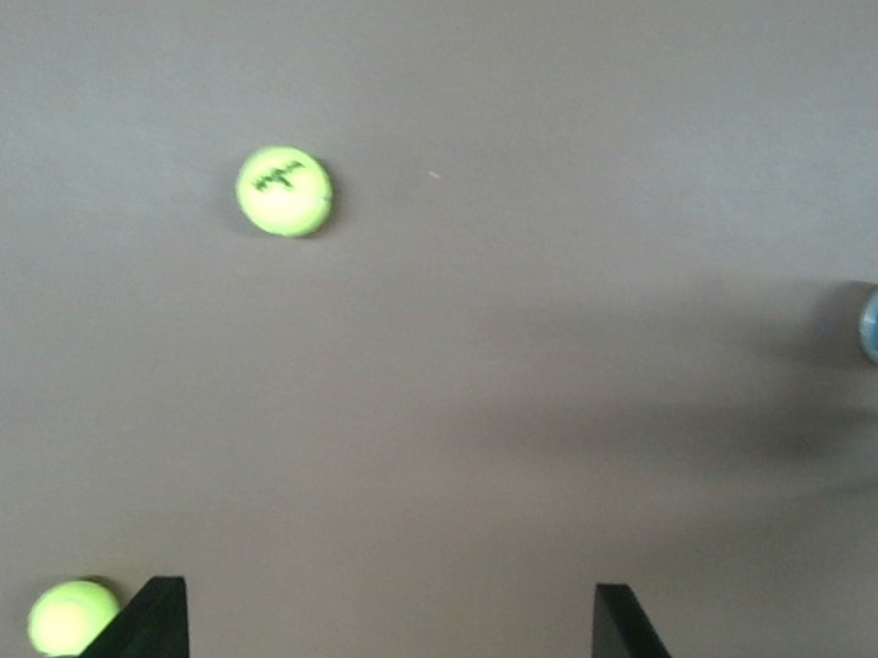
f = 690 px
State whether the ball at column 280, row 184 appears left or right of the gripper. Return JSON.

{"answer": "left"}

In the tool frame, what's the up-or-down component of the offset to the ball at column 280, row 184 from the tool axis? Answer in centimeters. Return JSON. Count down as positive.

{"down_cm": -16.2}

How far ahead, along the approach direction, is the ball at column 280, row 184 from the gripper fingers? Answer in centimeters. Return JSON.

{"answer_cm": 36.6}

